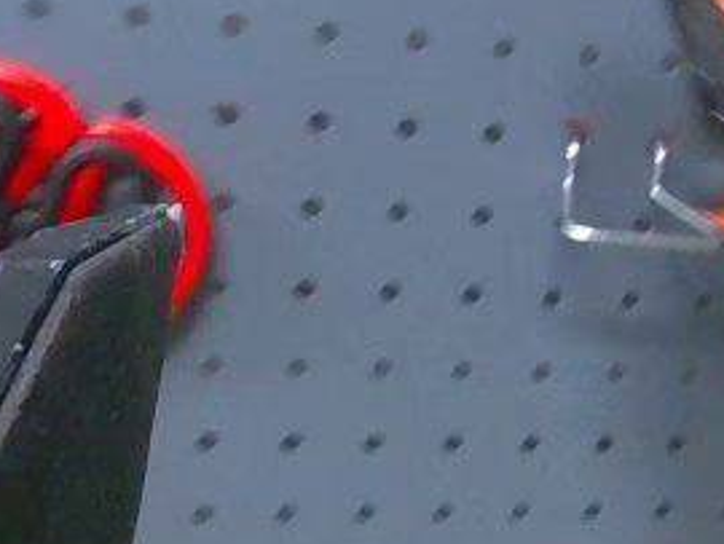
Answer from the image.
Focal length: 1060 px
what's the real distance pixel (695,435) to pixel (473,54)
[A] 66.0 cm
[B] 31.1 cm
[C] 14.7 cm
C
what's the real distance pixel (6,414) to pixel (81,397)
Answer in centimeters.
1.0 cm
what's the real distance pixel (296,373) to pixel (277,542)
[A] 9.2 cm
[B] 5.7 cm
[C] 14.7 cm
B
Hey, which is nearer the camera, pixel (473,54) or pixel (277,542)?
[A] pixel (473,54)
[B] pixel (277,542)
A
